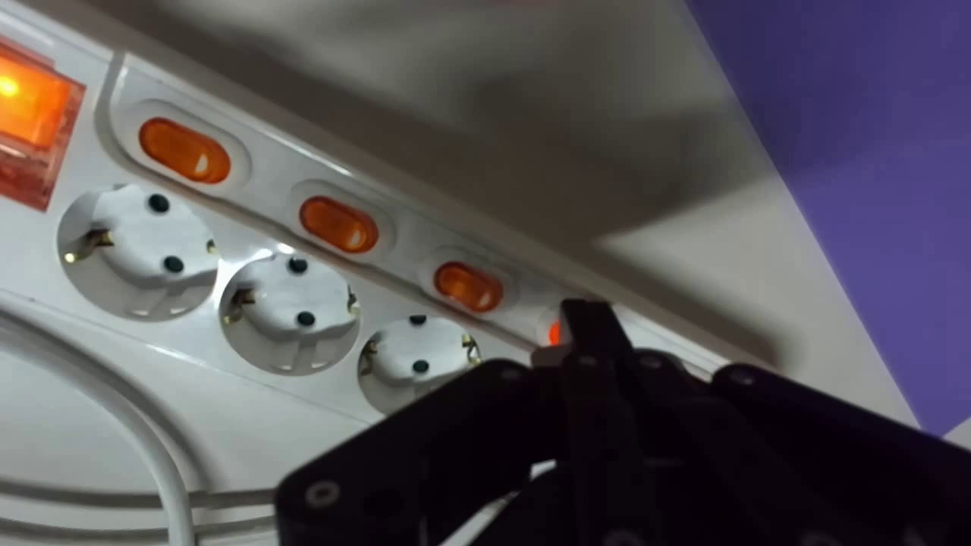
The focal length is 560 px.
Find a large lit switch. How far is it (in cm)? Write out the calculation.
Position in the image: (30, 98)
Endpoints: (42, 62), (42, 210)
Apparent size = 210 - 62 = 148 px
Real size ≈ 3.6 cm
Distance from the camera = focal length × real size / apparent size = 560 × 3.6 / 148 = 13.6 cm
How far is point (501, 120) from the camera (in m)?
0.186
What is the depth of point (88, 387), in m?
0.196
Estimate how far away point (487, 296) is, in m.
0.171
